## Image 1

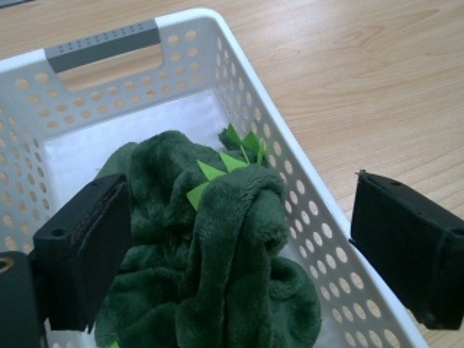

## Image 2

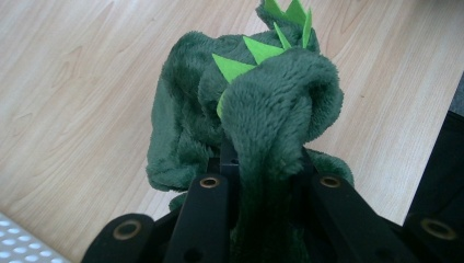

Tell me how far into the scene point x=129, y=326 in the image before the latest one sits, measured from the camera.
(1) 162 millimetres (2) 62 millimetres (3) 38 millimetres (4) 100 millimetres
(1)
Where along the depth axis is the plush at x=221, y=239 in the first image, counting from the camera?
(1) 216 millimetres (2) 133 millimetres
(2)
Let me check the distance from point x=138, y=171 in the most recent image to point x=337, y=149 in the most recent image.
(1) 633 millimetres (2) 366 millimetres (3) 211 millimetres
(3)
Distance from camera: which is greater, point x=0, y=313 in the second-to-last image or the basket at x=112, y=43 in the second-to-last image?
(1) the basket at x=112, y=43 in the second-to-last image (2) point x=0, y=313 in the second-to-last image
(1)
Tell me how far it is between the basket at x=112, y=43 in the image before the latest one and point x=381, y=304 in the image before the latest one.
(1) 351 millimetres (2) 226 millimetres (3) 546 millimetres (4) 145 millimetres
(2)
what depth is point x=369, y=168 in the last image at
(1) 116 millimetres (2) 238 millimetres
(2)
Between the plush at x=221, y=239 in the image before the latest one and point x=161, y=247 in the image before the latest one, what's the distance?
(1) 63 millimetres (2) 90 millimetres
(1)
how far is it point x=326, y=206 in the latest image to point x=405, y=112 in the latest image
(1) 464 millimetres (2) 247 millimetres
(2)
